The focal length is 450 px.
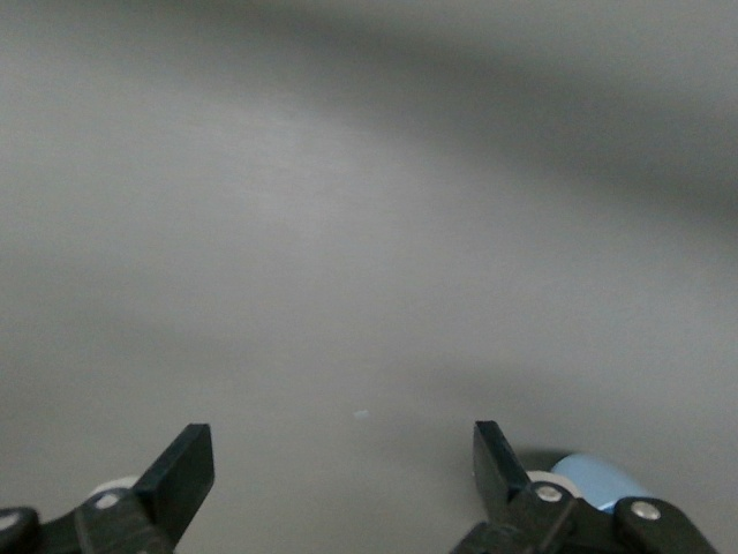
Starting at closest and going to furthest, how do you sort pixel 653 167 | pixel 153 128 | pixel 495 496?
pixel 495 496 < pixel 653 167 < pixel 153 128

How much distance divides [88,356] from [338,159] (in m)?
0.337

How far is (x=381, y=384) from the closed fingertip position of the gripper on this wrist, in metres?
0.285

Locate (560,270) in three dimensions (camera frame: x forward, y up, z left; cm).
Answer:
(42.4, 1.1, -17.9)

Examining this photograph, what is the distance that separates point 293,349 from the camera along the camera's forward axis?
45.2cm

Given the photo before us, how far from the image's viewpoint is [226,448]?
46.4 centimetres

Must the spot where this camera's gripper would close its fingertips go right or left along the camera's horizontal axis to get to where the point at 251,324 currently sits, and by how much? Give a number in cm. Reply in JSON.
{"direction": "left", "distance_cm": 11.2}

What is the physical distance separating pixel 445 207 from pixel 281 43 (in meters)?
0.228

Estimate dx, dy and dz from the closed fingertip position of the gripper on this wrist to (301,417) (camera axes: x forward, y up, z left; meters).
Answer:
(0.291, -0.076, 0.062)

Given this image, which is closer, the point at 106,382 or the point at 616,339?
the point at 616,339

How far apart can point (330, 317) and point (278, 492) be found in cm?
19.1

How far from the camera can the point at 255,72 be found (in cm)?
44.1

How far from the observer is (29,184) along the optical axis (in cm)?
46.8

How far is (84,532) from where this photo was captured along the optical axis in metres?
0.097

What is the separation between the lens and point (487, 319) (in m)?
0.433

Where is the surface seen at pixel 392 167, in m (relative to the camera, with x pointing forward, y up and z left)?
(0.433, 0.110, -0.019)

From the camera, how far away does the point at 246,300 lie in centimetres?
45.4

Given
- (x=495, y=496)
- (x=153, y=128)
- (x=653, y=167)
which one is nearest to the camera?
(x=495, y=496)

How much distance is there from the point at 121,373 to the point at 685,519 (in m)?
0.504

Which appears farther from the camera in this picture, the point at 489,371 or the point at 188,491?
the point at 489,371

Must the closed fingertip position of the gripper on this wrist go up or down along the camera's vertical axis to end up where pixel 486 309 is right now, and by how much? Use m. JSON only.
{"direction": "up", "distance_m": 0.035}

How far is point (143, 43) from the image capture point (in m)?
0.450

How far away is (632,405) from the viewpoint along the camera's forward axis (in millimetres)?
424

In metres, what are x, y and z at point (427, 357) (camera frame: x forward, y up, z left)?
(0.440, -0.074, -0.054)

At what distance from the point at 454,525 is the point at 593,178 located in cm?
36.5

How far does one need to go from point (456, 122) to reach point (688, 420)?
0.359 metres
